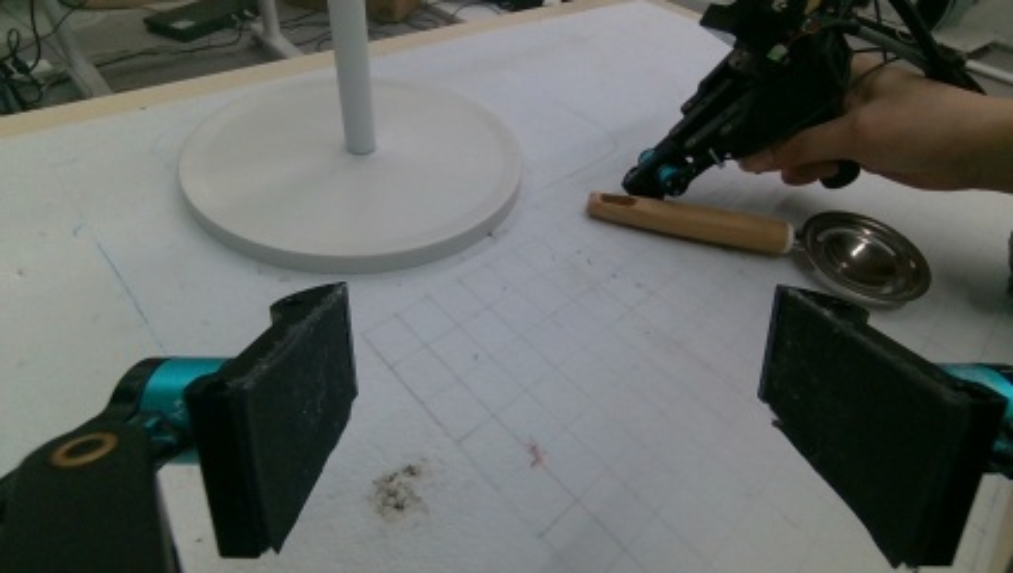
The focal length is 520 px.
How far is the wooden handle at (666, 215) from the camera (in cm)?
30.6
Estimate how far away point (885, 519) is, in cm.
7.1
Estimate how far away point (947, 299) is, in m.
0.31
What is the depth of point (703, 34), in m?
0.60
